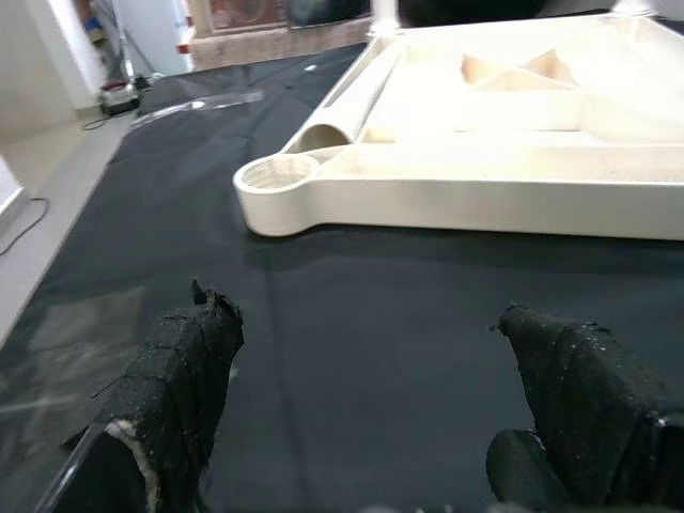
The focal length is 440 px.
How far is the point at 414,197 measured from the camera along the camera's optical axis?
0.884 ft

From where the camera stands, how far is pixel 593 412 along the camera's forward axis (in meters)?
0.071

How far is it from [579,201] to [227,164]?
0.289 metres

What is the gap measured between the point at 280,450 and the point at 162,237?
0.642 ft

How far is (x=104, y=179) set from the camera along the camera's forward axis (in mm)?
407

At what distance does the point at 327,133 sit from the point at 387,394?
0.219 meters

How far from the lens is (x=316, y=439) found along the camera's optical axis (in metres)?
0.172

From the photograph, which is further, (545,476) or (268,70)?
(268,70)

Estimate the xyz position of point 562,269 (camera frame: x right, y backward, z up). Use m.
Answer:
(0.115, -0.233, -0.008)

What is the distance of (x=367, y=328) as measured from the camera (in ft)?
0.707

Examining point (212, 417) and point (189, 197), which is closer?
point (212, 417)

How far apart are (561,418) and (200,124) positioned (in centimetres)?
49.8

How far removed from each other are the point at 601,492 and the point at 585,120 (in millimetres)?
368

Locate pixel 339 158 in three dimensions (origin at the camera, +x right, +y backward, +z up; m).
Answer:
(-0.006, -0.308, 0.068)

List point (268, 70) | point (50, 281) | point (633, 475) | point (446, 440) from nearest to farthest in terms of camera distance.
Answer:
point (633, 475) → point (446, 440) → point (50, 281) → point (268, 70)

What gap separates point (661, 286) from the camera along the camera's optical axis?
21.5cm

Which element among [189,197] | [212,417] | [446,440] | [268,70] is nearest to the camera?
[212,417]

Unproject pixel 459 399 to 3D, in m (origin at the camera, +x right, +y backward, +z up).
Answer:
(0.045, -0.177, -0.058)

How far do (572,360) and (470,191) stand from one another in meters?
0.190

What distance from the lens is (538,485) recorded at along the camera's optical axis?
0.259 feet

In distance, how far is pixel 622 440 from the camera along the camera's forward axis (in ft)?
0.209

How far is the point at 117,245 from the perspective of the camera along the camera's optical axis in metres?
0.309
